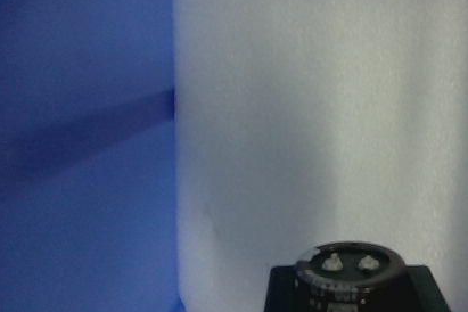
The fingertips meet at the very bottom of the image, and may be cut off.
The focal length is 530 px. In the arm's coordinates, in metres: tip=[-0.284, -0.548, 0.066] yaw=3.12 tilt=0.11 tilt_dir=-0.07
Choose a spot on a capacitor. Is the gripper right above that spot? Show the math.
Capacitor: at (349, 282)
Spot straight below the gripper: (350, 298)
Offset right in the image ≈ 0.001 m
Offset up in the image ≈ 0.018 m
Image right, in the arm's axes = (cos(yaw), sin(yaw)) = (cos(3.12), sin(3.12)) = (-1.000, 0.022)
Image up, in the arm's axes = (-sin(yaw), cos(yaw)) = (-0.022, -1.000)
Move = offset right × image right + offset up × image up = 0.001 × (-1.000, 0.022) + 0.018 × (-0.022, -1.000) = (-0.001, -0.018) m
New position = tip + move = (-0.284, -0.548) + (-0.001, -0.018) = (-0.285, -0.566) m
Distance to move = √((-0.001)² + (-0.018)²) = 0.018 m
Lined up (within 0.02 m)? 0.018 < 0.02, so yes
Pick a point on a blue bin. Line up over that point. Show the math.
Blue bin: at (60, 152)
Spot straight below the gripper: (350, 298)
Offset right in the image ≈ -0.073 m
Offset up in the image ≈ 0.049 m
Image right, in the arm's axes = (cos(yaw), sin(yaw)) = (cos(3.12), sin(3.12)) = (-1.000, 0.022)
Image up, in the arm's axes = (-sin(yaw), cos(yaw)) = (-0.022, -1.000)
Move = offset right × image right + offset up × image up = -0.073 × (-1.000, 0.022) + 0.049 × (-0.022, -1.000) = (0.072, -0.051) m
New position = tip + move = (-0.284, -0.548) + (0.072, -0.051) = (-0.212, -0.599) m
Distance to move = √(0.072² + (-0.051)²) = 0.088 m
Lined up before the move (within 0.02 m)? 0.088 ≥ 0.02, so no
